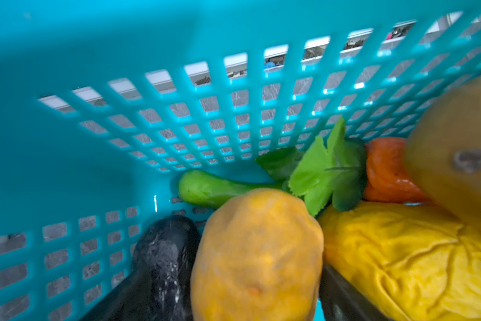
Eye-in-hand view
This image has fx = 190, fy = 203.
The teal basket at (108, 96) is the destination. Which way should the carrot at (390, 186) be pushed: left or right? Left
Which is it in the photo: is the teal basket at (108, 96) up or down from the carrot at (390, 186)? Up
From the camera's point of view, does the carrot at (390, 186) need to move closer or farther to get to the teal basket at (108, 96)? Closer
